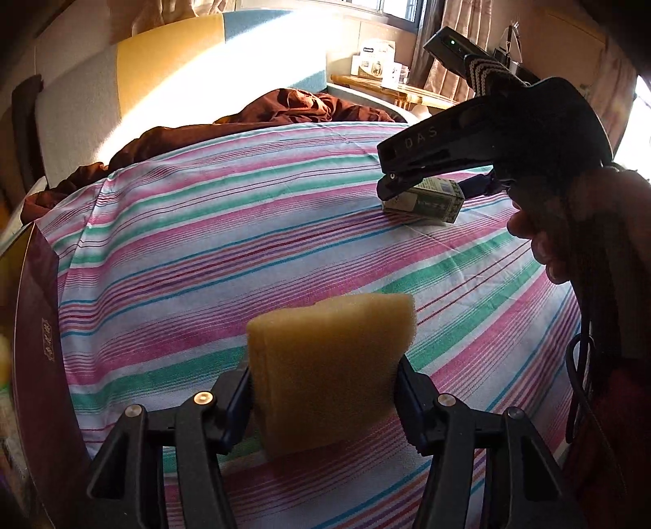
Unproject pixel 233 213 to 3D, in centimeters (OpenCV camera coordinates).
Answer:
(-7.4, -5.9, 19.1)

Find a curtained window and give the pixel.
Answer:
(468, 22)

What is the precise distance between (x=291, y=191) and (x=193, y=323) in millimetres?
145

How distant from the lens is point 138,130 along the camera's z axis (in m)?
0.526

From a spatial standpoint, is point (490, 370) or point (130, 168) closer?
point (490, 370)

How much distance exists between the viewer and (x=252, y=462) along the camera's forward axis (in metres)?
0.086

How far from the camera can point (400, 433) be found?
10.0cm

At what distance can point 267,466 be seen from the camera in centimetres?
8.6

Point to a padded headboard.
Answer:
[170,69]

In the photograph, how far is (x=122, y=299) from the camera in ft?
0.423

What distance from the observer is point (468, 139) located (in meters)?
0.087

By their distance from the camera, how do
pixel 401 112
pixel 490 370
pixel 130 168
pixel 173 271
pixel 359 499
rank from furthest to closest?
pixel 401 112
pixel 130 168
pixel 173 271
pixel 490 370
pixel 359 499

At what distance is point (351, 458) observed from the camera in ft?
0.301

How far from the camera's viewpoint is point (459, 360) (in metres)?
0.126

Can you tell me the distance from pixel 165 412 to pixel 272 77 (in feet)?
3.126

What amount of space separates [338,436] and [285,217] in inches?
6.22

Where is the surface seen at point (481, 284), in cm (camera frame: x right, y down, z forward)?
(12.3, 0.0, 16.7)

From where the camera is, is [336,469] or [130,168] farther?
[130,168]

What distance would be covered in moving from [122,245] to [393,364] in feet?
0.719
